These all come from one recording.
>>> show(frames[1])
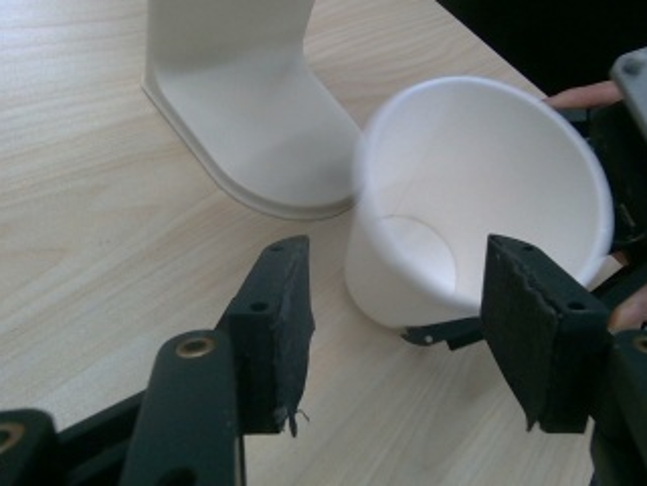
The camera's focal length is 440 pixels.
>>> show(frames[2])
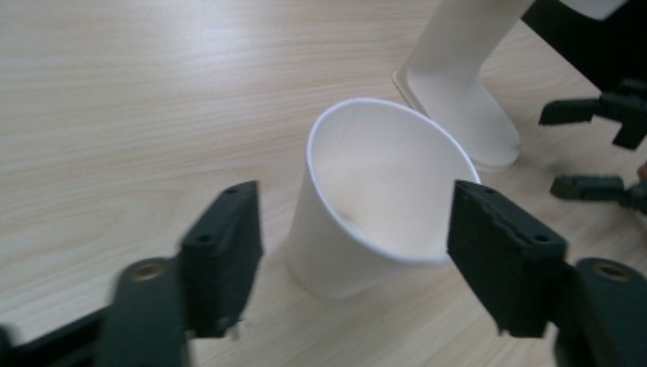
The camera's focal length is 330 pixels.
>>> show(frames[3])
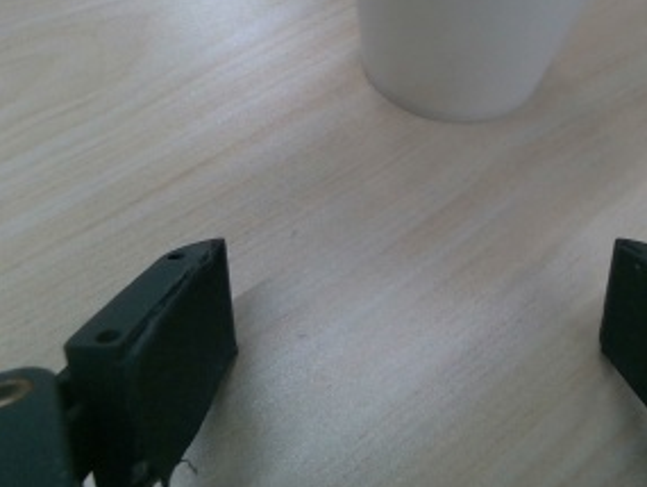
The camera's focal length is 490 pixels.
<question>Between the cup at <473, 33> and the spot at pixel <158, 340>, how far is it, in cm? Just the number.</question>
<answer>9.1</answer>
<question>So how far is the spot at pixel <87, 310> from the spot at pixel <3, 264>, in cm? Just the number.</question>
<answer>2.6</answer>
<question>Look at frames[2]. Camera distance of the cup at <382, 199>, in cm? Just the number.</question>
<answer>18.8</answer>
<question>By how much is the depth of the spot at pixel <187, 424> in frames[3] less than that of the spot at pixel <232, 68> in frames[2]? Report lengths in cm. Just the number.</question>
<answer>19.0</answer>
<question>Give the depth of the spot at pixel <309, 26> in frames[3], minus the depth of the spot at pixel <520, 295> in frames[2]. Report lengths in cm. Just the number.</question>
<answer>8.9</answer>
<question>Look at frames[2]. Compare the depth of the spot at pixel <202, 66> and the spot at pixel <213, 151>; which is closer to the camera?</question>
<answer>spot at pixel <213, 151></answer>
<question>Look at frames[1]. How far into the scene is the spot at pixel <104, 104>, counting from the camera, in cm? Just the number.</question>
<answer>23.9</answer>
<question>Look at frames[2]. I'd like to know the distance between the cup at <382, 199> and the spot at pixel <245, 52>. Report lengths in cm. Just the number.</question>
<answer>18.1</answer>
